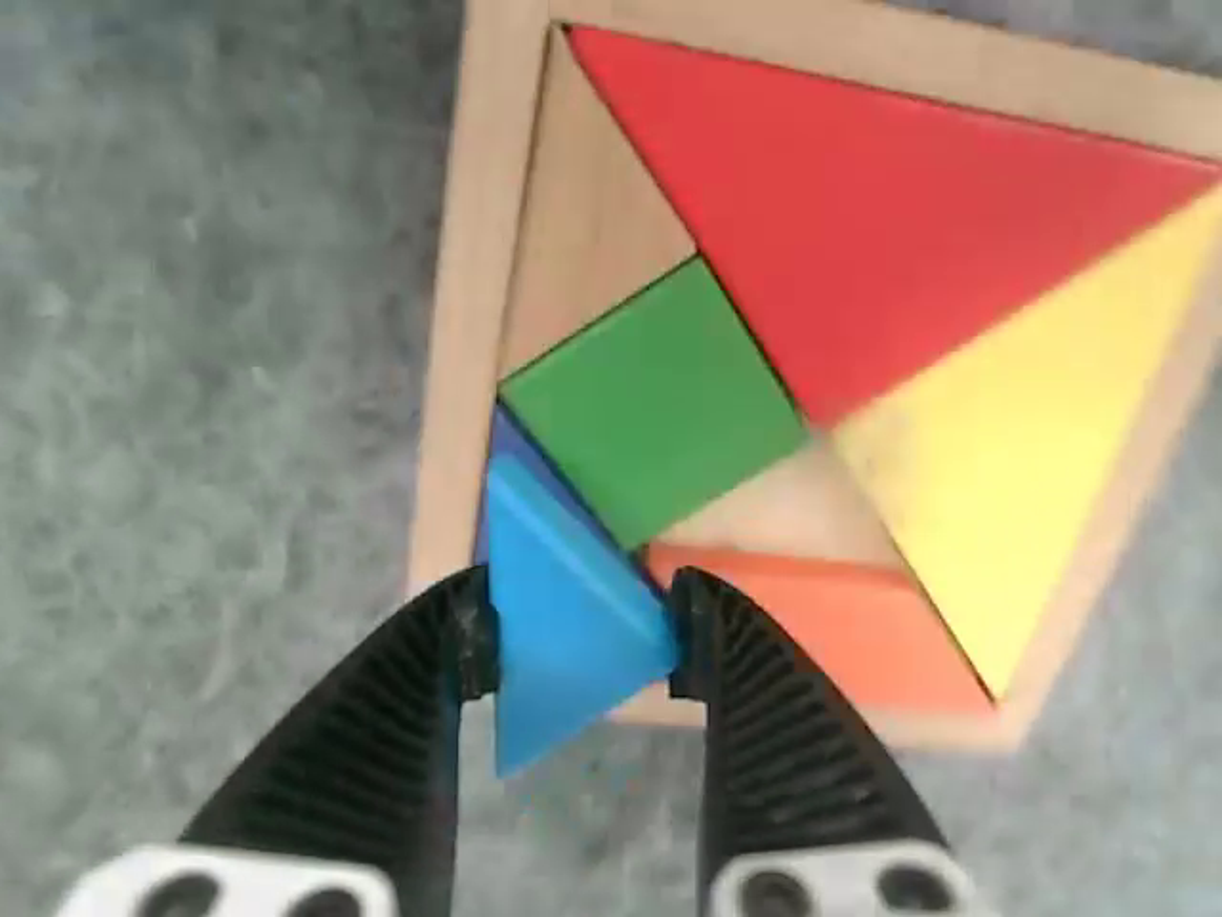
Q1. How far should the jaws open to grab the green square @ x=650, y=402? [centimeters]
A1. It's about 3.6 centimeters across.

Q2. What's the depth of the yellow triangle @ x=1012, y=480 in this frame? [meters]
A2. About 0.146 meters.

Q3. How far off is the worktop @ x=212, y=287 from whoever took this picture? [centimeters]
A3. About 12.6 centimeters.

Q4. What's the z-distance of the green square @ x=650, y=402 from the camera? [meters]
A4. Close to 0.132 meters.

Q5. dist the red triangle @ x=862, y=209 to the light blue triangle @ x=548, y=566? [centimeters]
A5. roughly 6.7 centimeters

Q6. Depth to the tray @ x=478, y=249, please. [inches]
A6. 4.8 inches or so.

